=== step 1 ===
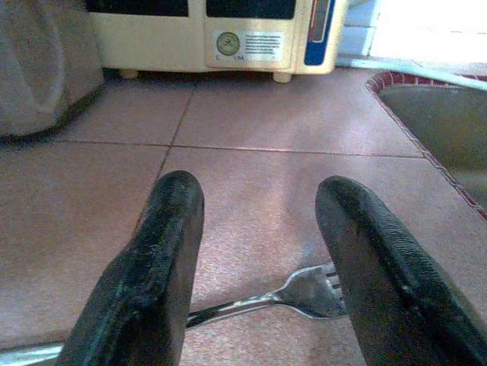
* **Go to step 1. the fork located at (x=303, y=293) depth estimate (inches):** 5.1
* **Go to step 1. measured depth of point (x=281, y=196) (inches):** 7.1
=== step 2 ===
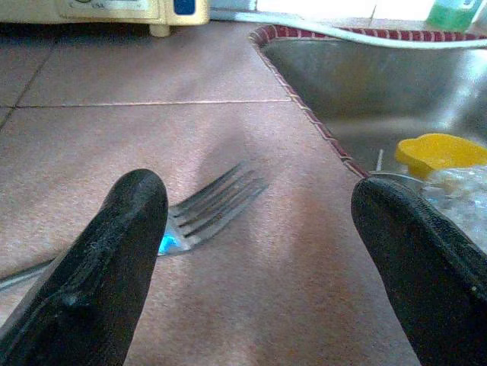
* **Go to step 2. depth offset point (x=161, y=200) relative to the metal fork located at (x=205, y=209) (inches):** -1.8
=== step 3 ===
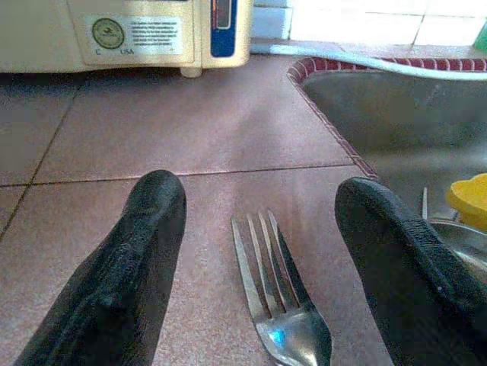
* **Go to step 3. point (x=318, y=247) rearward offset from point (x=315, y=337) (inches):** 1.3
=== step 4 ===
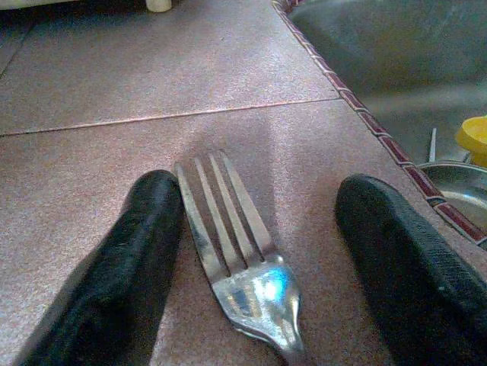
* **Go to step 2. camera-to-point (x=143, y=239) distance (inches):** 3.1
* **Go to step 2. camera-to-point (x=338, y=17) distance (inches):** 17.9
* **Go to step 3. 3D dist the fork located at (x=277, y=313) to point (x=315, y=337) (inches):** 0.6
